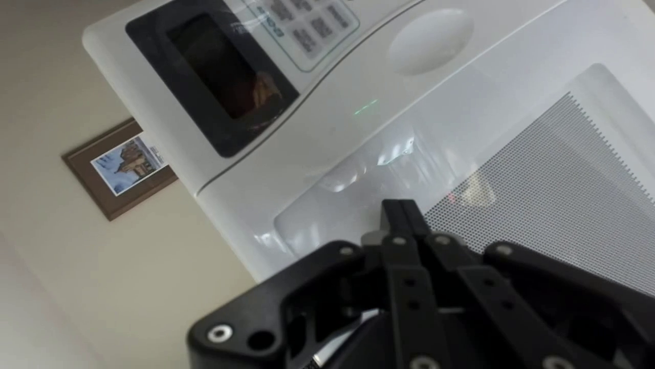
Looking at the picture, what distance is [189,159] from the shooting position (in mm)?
174

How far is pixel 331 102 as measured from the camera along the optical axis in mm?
191

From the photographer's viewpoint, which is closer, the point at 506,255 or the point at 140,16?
the point at 506,255

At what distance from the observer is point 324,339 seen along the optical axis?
0.113 meters

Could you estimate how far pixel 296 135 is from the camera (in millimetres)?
186

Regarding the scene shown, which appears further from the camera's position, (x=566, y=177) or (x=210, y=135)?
(x=566, y=177)

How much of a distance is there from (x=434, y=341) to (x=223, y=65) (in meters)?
0.160

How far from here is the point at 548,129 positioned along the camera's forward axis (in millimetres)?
235

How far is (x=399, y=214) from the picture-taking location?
0.150 metres

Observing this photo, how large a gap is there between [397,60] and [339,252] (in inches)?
4.94

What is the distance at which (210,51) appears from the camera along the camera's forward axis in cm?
18.5

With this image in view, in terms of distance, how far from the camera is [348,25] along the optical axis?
0.658 feet

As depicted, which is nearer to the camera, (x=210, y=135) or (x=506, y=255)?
(x=506, y=255)

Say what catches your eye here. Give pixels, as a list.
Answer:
- window (552, 195)

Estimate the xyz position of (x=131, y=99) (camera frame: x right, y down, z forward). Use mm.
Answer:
(-92, -40, 174)

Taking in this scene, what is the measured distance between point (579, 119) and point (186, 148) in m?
0.237

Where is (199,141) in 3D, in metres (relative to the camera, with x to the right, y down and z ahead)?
(-0.061, -0.021, 0.176)

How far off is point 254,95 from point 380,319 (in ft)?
0.432
